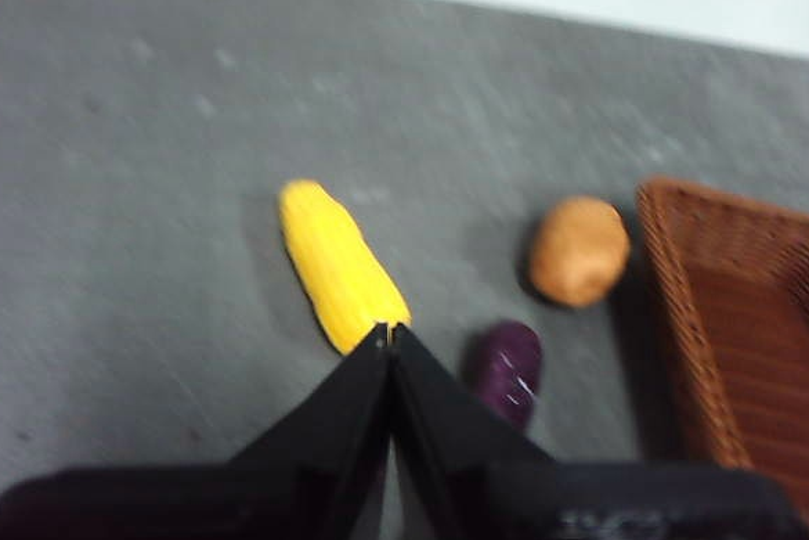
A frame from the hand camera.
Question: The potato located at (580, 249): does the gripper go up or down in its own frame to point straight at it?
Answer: In the gripper's own frame, the vertical direction toward the potato located at (580, 249) is down.

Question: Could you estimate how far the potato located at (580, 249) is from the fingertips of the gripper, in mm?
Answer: From the end effector fingertips to the potato located at (580, 249) it is 290mm.

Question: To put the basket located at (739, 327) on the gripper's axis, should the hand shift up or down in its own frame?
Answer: To aim directly at the basket located at (739, 327), the end effector must shift, in its own frame, down.

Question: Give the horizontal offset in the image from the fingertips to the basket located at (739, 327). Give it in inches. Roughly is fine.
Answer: The side offset from the fingertips to the basket located at (739, 327) works out to 10in right.

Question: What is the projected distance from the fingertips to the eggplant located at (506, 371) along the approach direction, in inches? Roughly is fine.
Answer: In the gripper's forward direction, the gap from the tips to the eggplant located at (506, 371) measures 7in.

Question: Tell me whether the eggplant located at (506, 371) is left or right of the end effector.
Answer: Measured against the claw, the eggplant located at (506, 371) lies right.

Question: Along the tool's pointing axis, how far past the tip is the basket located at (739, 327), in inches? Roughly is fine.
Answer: In the gripper's forward direction, the gap from the tips to the basket located at (739, 327) measures 11in.

